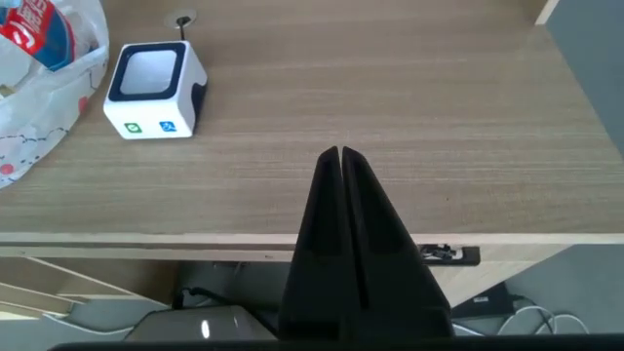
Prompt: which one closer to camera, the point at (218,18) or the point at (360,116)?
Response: Checking the point at (218,18) against the point at (360,116), the one with less depth is the point at (360,116).

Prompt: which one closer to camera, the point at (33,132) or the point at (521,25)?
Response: Checking the point at (33,132) against the point at (521,25), the one with less depth is the point at (33,132).

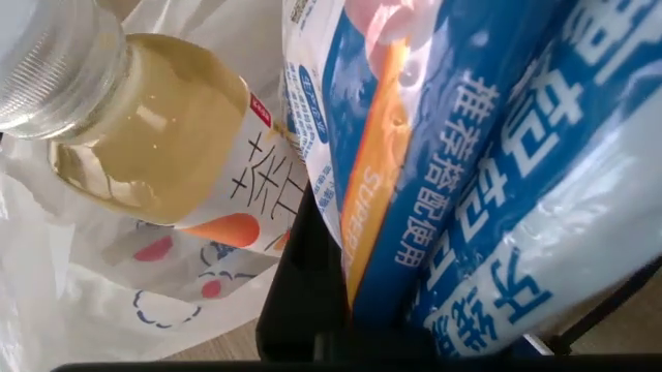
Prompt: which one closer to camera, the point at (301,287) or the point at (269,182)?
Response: Checking the point at (301,287) against the point at (269,182), the one with less depth is the point at (301,287).

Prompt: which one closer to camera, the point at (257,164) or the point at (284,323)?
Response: Checking the point at (257,164) against the point at (284,323), the one with less depth is the point at (284,323).

